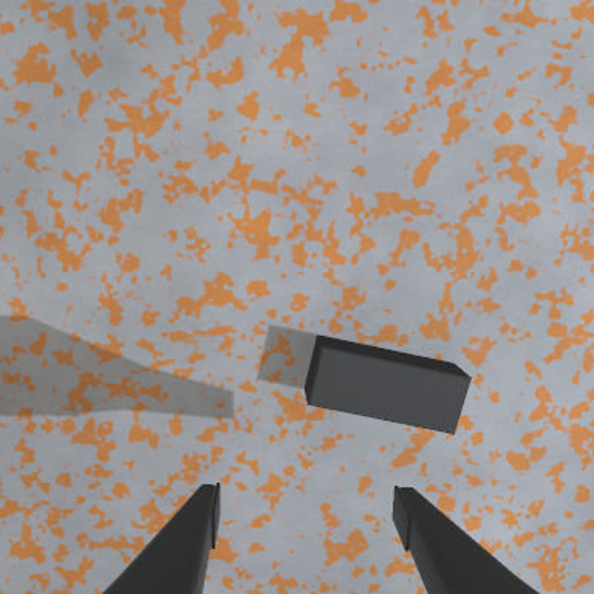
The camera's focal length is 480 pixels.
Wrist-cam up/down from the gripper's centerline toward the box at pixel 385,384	Up
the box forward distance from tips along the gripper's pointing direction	1.5 inches
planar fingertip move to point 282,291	0.3 inches left / 2.5 inches up
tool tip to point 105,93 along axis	2.3 inches
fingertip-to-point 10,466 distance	5.9 inches
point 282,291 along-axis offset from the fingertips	2.3 inches
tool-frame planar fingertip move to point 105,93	3.1 inches left / 5.7 inches up
